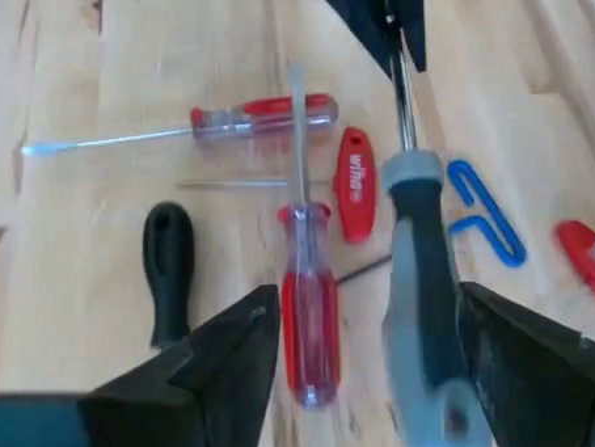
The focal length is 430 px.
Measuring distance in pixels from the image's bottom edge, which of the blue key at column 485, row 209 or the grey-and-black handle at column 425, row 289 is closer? The grey-and-black handle
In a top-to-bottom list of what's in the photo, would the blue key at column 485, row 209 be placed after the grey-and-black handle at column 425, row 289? No
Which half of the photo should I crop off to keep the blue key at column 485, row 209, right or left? Left
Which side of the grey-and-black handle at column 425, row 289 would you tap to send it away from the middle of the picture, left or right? Left
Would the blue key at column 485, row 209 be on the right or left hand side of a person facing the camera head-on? Left
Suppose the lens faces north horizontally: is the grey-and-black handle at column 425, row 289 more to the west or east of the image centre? East
